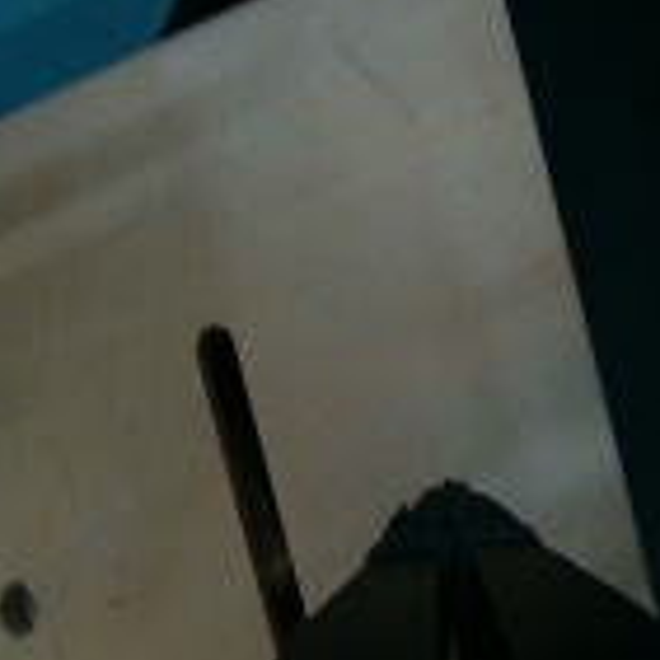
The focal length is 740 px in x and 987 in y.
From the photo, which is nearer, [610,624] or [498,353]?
[610,624]

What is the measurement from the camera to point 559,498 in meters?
0.15

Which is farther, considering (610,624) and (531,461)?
(531,461)

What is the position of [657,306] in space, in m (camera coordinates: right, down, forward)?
(0.120, -0.007, 0.260)

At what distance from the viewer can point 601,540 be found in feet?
0.49

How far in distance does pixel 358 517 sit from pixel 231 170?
6.1 centimetres

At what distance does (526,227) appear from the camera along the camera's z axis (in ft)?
0.51

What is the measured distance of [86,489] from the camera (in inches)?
6.27

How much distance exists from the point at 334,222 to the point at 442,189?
0.076 ft

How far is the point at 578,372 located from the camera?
0.496 feet

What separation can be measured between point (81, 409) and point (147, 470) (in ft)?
0.06

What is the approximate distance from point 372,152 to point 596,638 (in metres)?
0.10

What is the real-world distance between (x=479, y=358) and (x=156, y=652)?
8.3 centimetres

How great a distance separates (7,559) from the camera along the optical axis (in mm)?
160

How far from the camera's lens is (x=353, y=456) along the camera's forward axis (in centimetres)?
15.5

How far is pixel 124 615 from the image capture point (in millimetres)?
157

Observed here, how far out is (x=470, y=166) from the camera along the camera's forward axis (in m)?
0.16

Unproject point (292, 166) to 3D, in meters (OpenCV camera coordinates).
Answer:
(-0.007, -0.026, 0.160)

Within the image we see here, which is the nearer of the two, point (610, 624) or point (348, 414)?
point (610, 624)

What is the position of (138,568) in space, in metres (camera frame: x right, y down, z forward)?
(-0.041, 0.038, 0.157)

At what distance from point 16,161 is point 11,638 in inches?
3.00
